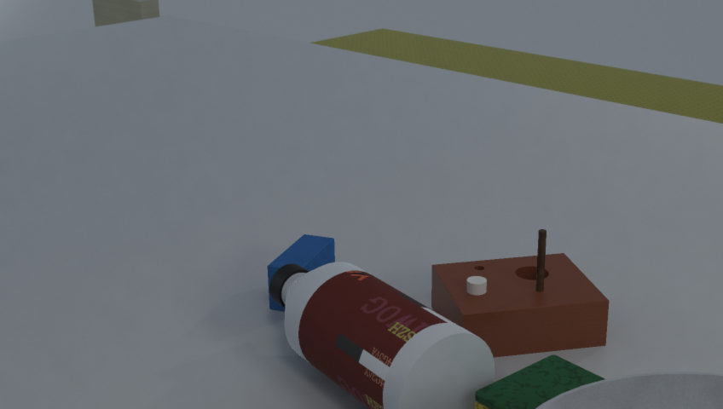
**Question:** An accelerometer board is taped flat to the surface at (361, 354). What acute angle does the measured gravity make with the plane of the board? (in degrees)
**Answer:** 25 deg.

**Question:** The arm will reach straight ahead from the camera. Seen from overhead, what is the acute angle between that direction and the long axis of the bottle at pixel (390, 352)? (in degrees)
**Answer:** 34 deg.

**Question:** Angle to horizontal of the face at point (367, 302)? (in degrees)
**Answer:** 17 deg.

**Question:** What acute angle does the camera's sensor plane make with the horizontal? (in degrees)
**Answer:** 70 deg.

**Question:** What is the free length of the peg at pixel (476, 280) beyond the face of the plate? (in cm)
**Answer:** 0.8 cm.

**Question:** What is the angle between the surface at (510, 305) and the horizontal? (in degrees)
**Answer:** 1 deg.

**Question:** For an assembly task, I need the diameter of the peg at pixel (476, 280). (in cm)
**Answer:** 1.3 cm.

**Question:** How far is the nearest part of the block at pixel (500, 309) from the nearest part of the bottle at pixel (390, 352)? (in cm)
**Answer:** 3.3 cm.

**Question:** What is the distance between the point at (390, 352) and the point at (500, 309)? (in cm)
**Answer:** 12.5 cm.

